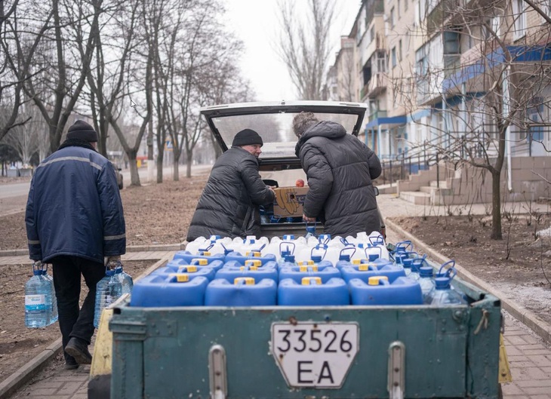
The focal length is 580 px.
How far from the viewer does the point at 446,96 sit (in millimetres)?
10656

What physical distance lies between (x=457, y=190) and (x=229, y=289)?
49.9 feet

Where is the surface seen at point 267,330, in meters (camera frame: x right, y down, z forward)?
(-0.03, 0.58, 2.54)

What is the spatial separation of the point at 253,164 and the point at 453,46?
2083cm

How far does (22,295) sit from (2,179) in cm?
4914

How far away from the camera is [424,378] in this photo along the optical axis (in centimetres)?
255

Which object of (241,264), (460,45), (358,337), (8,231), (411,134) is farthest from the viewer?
(411,134)

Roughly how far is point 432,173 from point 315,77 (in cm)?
1944

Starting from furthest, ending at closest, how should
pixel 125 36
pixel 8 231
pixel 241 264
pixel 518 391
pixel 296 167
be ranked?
pixel 125 36
pixel 8 231
pixel 296 167
pixel 518 391
pixel 241 264

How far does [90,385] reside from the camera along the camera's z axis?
9.55 ft

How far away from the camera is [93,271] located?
4652 mm

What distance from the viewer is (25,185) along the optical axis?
39.5 meters

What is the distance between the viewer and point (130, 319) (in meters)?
2.58

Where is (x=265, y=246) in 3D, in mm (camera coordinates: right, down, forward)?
(-71, 325, 4012)

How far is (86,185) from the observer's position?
454 cm

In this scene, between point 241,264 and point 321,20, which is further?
point 321,20

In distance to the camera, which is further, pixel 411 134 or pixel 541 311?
pixel 411 134

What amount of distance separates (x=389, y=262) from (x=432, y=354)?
0.80 metres

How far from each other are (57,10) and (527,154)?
14331mm

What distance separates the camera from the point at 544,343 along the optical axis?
5078 millimetres

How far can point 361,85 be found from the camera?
2156 inches

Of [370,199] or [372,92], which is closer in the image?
[370,199]

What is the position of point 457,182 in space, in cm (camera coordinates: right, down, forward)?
(530, -50, 1678)
